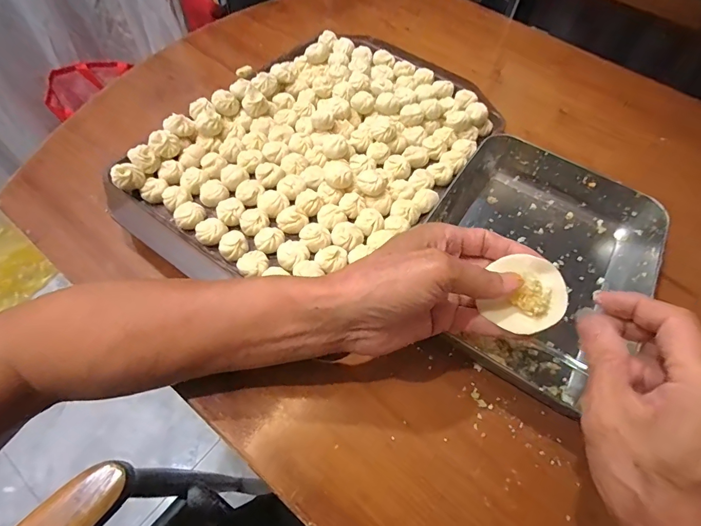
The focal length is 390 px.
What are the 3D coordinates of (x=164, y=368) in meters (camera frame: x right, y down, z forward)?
(-0.125, 0.071, 0.258)

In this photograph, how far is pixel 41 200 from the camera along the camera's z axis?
1.307 ft

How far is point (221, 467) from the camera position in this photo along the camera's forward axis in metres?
1.01

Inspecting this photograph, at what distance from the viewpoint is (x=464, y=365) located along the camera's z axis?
0.33 meters

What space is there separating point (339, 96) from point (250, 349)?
0.34m

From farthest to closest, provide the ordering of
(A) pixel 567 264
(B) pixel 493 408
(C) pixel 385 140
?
(C) pixel 385 140, (A) pixel 567 264, (B) pixel 493 408

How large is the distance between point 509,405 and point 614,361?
0.377 ft

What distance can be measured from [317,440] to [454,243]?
182 mm

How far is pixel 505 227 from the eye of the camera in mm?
415

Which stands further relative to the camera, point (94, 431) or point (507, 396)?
point (94, 431)

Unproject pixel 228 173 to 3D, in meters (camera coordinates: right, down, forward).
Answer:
(-0.126, -0.092, 0.399)

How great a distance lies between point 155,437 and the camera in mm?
1031

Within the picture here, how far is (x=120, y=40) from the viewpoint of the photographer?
4.247ft

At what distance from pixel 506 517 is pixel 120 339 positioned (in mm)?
298

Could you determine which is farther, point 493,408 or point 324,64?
point 324,64

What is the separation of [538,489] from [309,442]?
0.572 ft

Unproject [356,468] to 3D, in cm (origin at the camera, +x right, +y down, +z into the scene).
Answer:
(0.5, 15.3, 28.8)

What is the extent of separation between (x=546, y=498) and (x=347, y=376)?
0.17m

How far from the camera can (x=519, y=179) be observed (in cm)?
44.6

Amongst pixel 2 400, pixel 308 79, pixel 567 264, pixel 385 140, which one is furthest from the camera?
pixel 308 79

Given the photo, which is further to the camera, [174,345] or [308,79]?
[308,79]

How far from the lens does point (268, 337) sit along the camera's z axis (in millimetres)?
248

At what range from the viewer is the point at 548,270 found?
272 mm
